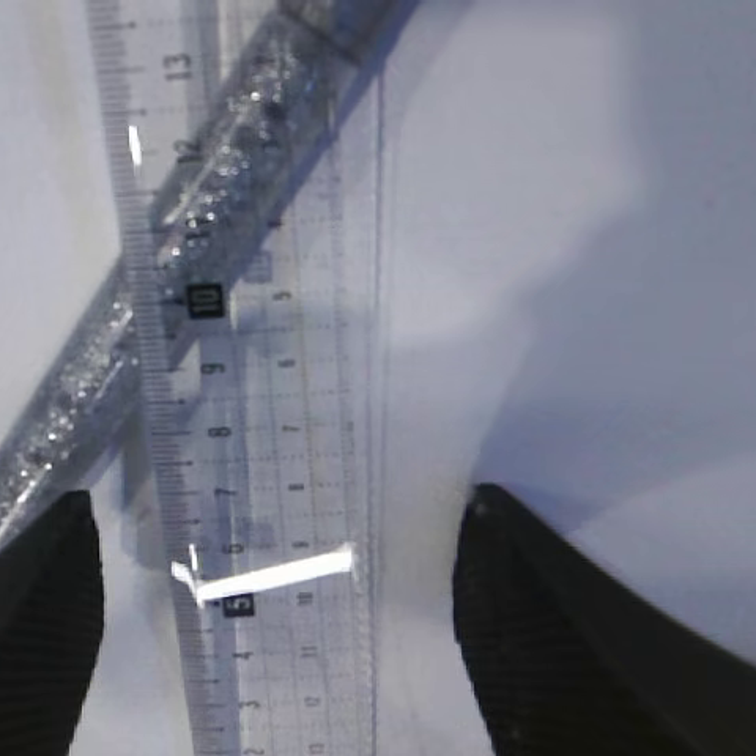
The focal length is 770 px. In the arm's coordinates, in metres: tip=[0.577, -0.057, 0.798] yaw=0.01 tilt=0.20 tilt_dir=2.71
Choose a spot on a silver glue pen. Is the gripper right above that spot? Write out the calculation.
Silver glue pen: at (98, 366)
Spot straight below the gripper: (276, 506)
Error right in the image ≈ -0.027 m
Error up in the image ≈ 0.023 m
Image right, in the arm's axes = (cos(yaw), sin(yaw)) = (cos(0.01), sin(0.01)) = (1.000, 0.010)
Image up, in the arm's axes = (-sin(yaw), cos(yaw)) = (-0.010, 1.000)
Move = error right · image right + error up · image up = -0.027 · (1.000, 0.010) + 0.023 · (-0.010, 1.000) = (-0.027, 0.023) m
Goal = tip + move = (0.577, -0.057) + (-0.027, 0.023) = (0.550, -0.034) m
Length of the move = √((-0.027)² + 0.023²) = 0.035 m
Lined up (within 0.02 m)? 0.035 ≥ 0.02, so no
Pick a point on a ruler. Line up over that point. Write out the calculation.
Ruler: at (311, 522)
Spot straight below the gripper: (276, 506)
Error right in the image ≈ 0.005 m
Error up in the image ≈ -0.003 m
Image right, in the arm's axes = (cos(yaw), sin(yaw)) = (cos(0.01), sin(0.01)) = (1.000, 0.010)
Image up, in the arm's axes = (-sin(yaw), cos(yaw)) = (-0.010, 1.000)
Move = error right · image right + error up · image up = 0.005 · (1.000, 0.010) + (-0.003) · (-0.010, 1.000) = (0.005, -0.003) m
Goal = tip + move = (0.577, -0.057) + (0.005, -0.003) = (0.582, -0.060) m
Length of the move = √(0.005² + (-0.003)²) = 0.006 m
Lined up before the move (within 0.02 m)? 0.006 < 0.02, so yes
